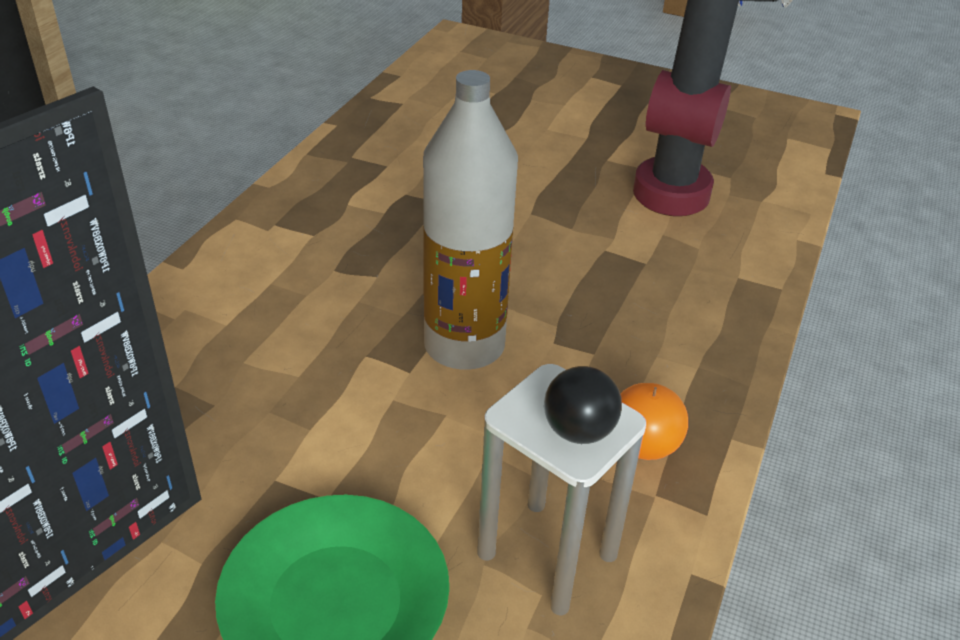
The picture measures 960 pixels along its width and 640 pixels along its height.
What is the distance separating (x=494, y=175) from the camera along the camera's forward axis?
0.867m

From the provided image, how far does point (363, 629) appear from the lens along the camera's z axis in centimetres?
77.6

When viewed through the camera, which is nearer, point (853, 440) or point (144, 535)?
point (144, 535)

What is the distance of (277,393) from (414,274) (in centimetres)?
23.8

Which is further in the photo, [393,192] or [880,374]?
[880,374]

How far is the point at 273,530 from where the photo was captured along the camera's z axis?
82.8cm

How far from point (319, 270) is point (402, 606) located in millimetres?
467

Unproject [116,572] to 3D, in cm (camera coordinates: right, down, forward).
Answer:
(-30.6, 21.3, 81.3)

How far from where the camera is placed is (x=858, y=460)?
5.824 feet

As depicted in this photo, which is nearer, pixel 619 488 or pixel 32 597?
pixel 32 597

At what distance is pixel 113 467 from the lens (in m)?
0.641

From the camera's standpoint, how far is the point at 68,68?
2.532 meters

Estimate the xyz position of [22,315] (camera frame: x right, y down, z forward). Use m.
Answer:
(-0.252, -0.002, 0.532)

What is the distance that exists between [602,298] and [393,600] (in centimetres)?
45.8

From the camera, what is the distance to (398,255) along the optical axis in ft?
3.807

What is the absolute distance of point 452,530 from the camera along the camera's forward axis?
85.8 cm

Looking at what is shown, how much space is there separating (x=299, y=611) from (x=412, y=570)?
0.321 feet
